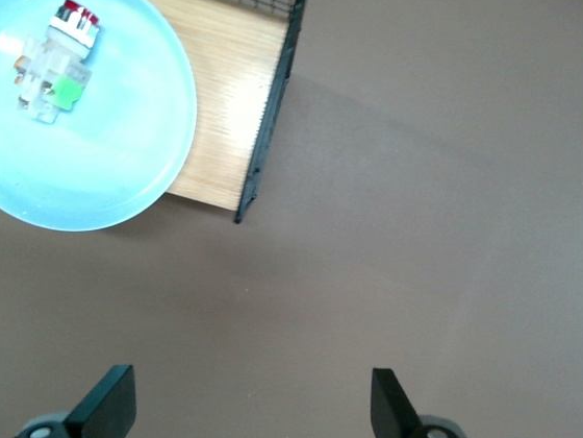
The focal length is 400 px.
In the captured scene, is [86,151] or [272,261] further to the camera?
[272,261]

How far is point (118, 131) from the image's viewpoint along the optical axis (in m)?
0.308

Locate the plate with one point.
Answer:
[105, 157]

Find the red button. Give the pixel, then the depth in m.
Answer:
(55, 58), 0.269 m

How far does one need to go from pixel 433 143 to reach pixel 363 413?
35.2cm

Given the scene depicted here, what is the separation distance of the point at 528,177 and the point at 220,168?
0.387 metres

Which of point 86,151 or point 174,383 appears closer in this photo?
point 86,151

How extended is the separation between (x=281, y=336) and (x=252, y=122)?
0.289 metres

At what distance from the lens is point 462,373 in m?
0.518

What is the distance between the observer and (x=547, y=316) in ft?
1.690

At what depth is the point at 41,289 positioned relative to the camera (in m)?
0.477

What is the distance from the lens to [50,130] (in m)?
0.305

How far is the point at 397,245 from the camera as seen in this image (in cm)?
49.5

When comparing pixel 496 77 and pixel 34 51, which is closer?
pixel 34 51

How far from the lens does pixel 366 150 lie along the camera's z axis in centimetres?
48.0

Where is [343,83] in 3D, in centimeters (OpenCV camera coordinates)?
(5.9, -15.5, 47.1)

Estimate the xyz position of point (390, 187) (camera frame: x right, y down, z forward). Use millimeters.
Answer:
(119, -38, 487)

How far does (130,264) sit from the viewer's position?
0.480m

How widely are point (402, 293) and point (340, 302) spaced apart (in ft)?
0.255
